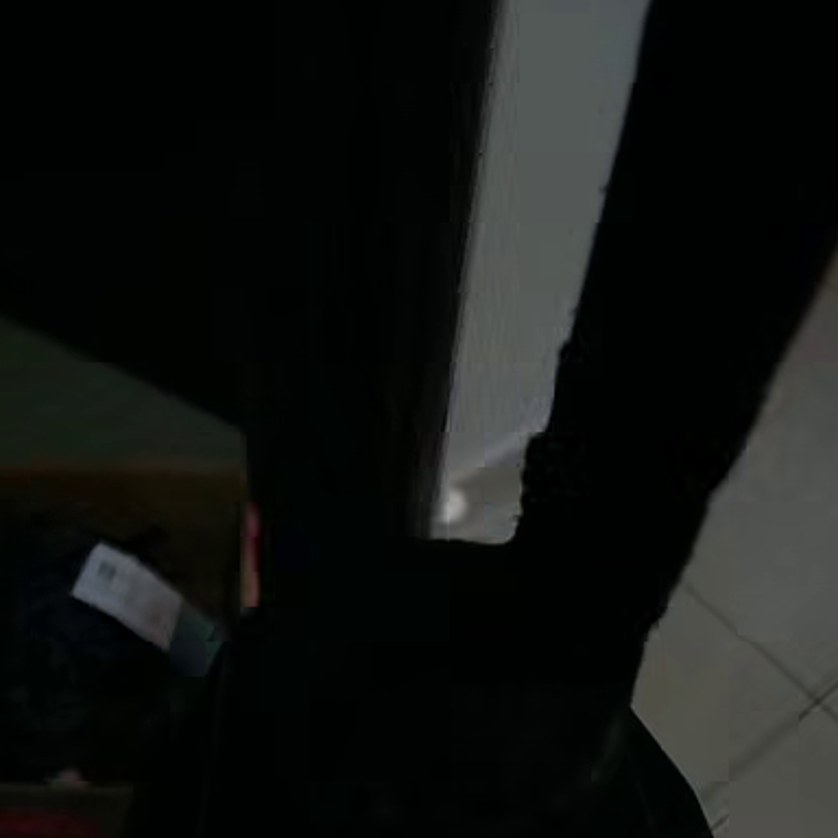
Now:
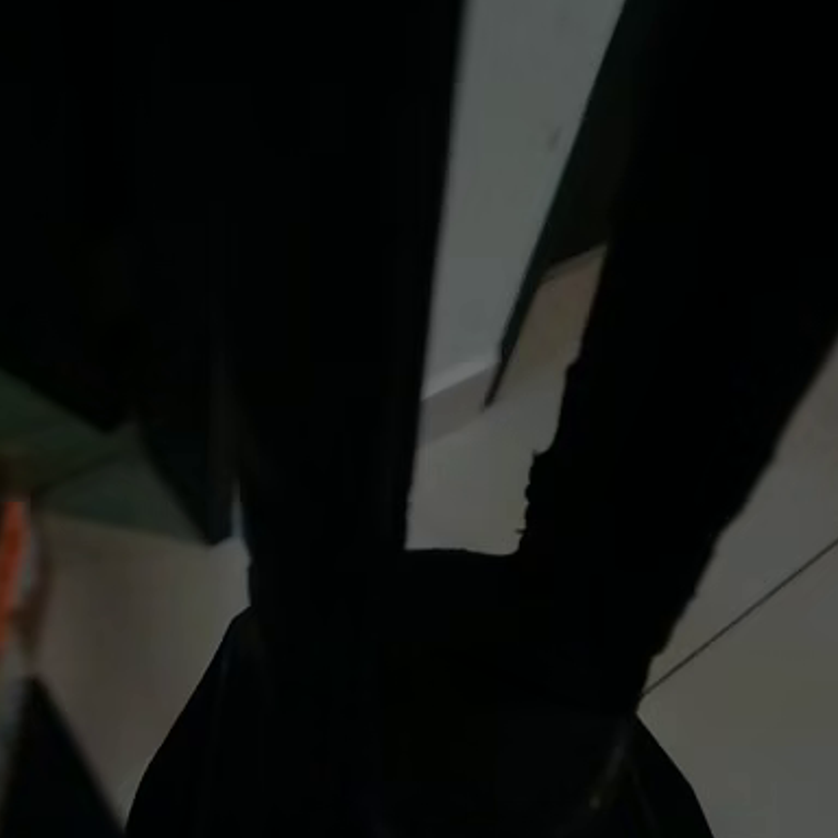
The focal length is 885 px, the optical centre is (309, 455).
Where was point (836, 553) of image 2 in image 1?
out of view
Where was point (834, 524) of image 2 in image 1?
out of view
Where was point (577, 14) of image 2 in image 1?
out of view
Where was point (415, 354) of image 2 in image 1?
on the gripper
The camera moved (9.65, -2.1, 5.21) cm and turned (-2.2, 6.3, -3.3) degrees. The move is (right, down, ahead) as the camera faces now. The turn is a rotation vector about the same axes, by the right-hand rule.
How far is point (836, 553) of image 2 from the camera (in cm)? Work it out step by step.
Match in image 1: out of view, so can't triangulate
Estimated depth ≈ 90.4 cm
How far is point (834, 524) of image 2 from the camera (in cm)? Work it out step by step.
Match in image 1: out of view, so can't triangulate
Estimated depth ≈ 92.3 cm
